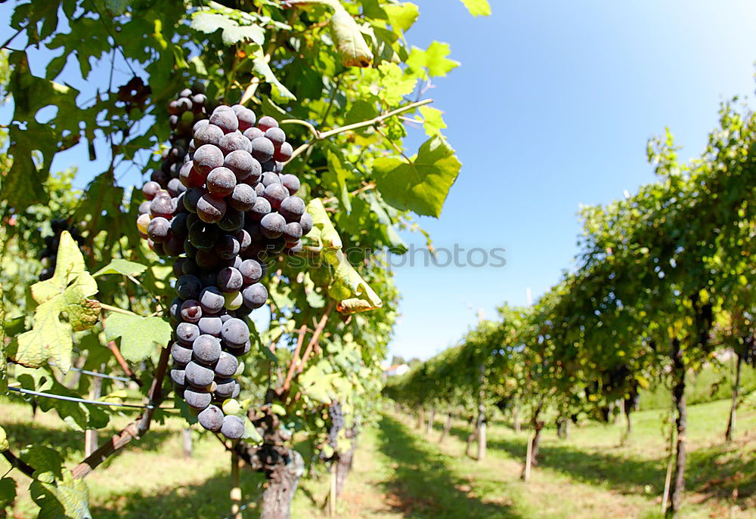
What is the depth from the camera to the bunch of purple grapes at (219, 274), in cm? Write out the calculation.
Edges: (276, 119), (184, 401)
True size across the line of sight: about 20.2 cm
Size in the image = sqrt((276 - 184)^2 + (401 - 119)^2) = 297 px
Focal length: about 430 px
Distance from the camera = focal length * true size / size in the image = 430 * 20.2 / 297 = 29.2 cm
